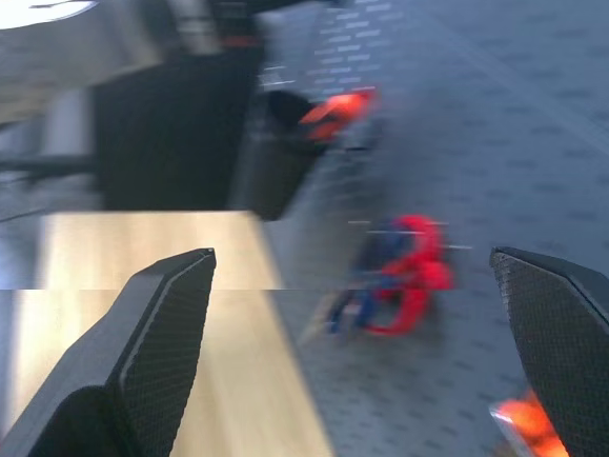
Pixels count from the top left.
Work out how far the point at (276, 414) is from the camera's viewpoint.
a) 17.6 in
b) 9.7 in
a
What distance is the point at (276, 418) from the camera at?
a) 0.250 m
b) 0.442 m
b
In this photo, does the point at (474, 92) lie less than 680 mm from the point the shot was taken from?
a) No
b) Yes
b
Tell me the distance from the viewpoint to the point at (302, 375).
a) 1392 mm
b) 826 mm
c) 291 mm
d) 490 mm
d
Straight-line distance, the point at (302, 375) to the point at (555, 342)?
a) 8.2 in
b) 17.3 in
b
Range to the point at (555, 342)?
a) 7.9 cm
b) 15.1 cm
a
